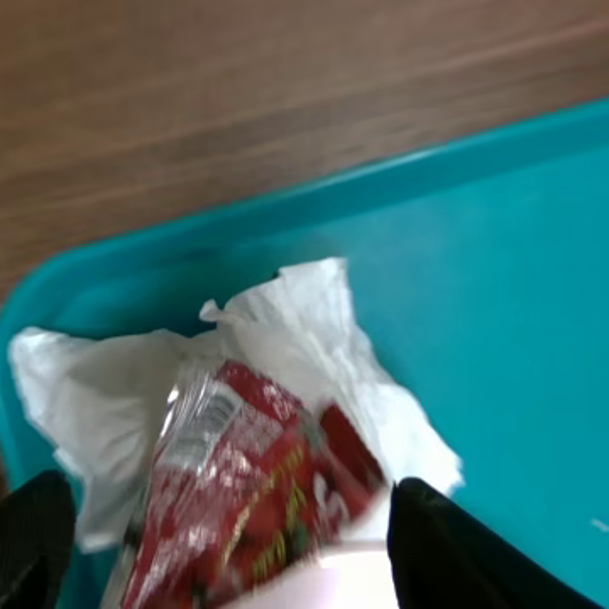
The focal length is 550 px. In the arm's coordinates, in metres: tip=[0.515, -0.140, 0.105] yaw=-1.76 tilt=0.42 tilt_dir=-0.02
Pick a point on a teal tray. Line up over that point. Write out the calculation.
Teal tray: at (570, 339)
Going straight down, the gripper lands at: (244, 415)
Error right in the picture ~ 0.112 m
Error up in the picture ~ 0.019 m
Picture right, in the arm's axes = (cos(yaw), sin(yaw)) = (cos(-1.76), sin(-1.76)) = (-0.188, -0.982)
Picture up, in the arm's axes = (-sin(yaw), cos(yaw)) = (0.982, -0.188)
Move = error right * picture right + error up * picture up = 0.112 * (-0.188, -0.982) + 0.019 * (0.982, -0.188) = (-0.002, -0.114) m
New position = tip + move = (0.515, -0.140) + (-0.002, -0.114) = (0.513, -0.254) m
Distance to move = sqrt((-0.002)**2 + (-0.114)**2) = 0.114 m
Already lined up (within 0.02 m)? 0.114 >= 0.02, so no
